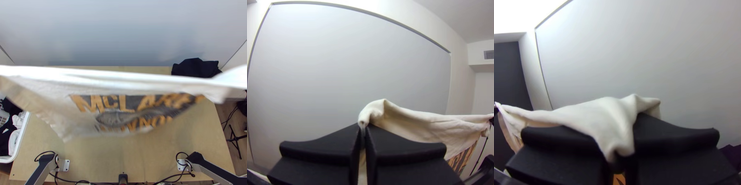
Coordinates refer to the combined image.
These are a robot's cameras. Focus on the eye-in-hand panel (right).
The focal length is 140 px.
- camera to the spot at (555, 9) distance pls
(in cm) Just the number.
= 92.8
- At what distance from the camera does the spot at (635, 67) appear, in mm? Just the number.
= 782
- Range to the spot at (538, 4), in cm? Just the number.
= 101.2
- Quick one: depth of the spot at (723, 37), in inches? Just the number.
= 19.6
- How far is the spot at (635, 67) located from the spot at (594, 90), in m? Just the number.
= 0.356
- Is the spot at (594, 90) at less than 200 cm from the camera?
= Yes
